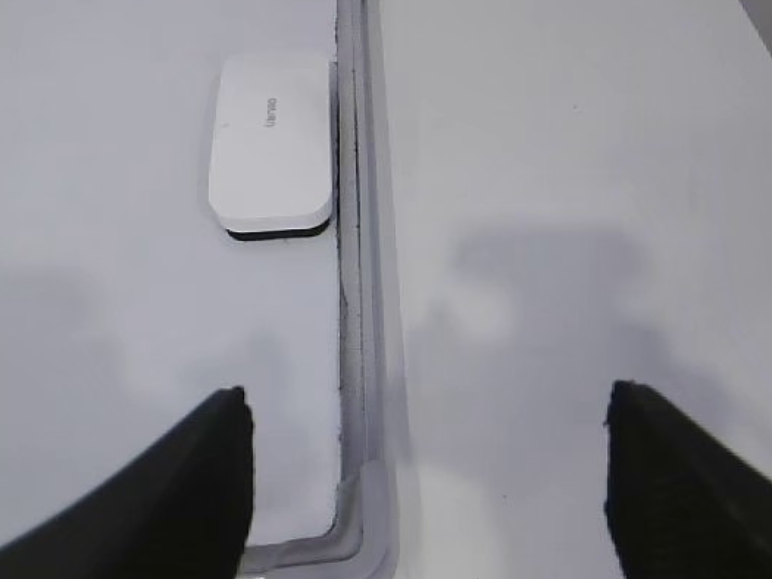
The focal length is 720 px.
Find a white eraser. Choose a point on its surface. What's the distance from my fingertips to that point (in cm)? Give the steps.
Where the fingertips would meet: at (428, 431), depth ~ 12.1 cm
White eraser: at (271, 156), depth ~ 37.2 cm
Ahead = object depth - fingertip depth = 37.2 - 12.1 = 25.1 cm
Right of the fingertips ~ -8.3 cm
Down from the fingertips ~ -8.9 cm
Total distance = sqrt(ahead**2 + right**2 + down**2) = sqrt(25.1**2 + (-8.3)**2 + (-8.9)**2) = 27.9 cm
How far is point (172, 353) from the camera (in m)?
0.314
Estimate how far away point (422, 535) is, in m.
0.275
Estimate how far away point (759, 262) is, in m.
0.354
